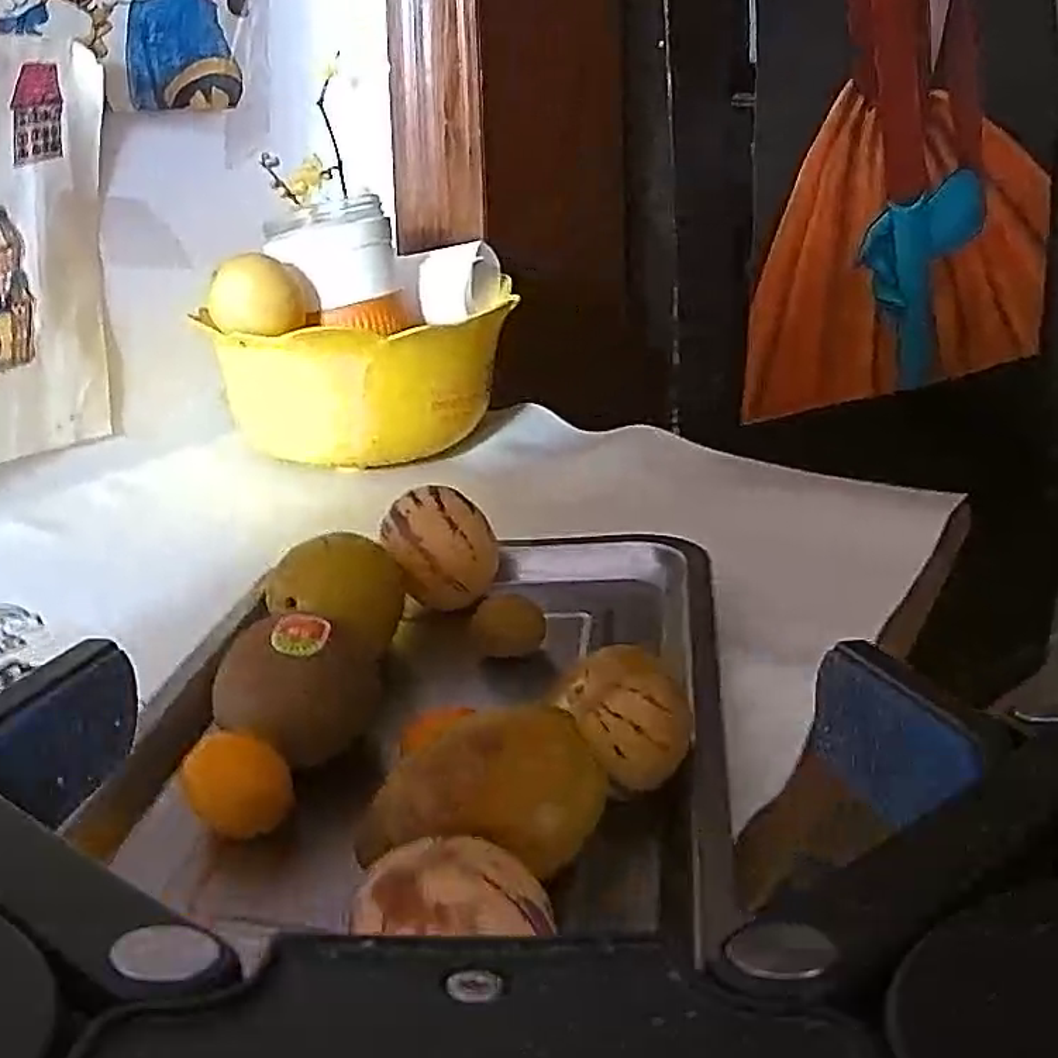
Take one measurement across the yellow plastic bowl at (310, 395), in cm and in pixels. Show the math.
Real span ~ 17.0 cm
Opposite edges: (225, 396), (492, 368)
Span in pixels = sqrt((492 - 225)**2 + (396 - 368)**2) = 268 px
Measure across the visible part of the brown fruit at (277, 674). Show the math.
Real span ~ 5.4 cm
Opposite edges: (229, 647), (368, 725)
Span in pixels = sqrt((368 - 229)**2 + (725 - 647)**2) = 159 px
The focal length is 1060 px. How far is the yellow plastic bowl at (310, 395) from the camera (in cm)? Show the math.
Distance from the camera = focal length * real span / span in pixels = 1060 * 17.0 / 268 = 67.2 cm
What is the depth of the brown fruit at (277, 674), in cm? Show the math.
Distance from the camera = focal length * real span / span in pixels = 1060 * 5.4 / 159 = 36.0 cm
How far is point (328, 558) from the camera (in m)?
0.409
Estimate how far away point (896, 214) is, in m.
1.096
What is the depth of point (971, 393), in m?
1.242
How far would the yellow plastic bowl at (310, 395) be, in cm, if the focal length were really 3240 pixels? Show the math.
Distance from the camera = focal length * real span / span in pixels = 3240 * 17.0 / 268 = 205.5 cm
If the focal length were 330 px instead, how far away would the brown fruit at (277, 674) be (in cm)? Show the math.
Distance from the camera = focal length * real span / span in pixels = 330 * 5.4 / 159 = 11.2 cm
